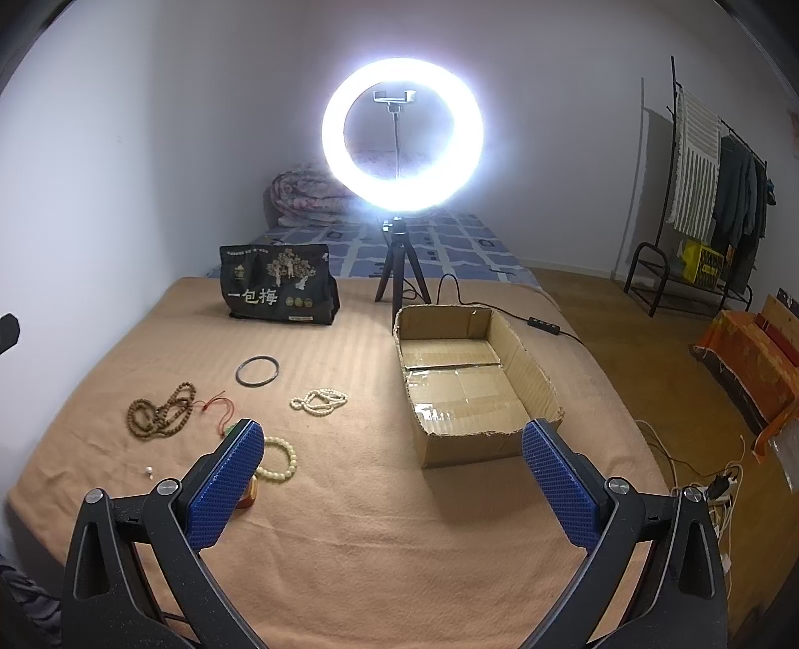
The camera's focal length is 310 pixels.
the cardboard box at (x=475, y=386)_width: 7.2 inches
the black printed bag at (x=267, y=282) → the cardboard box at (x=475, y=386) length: 16.1 inches
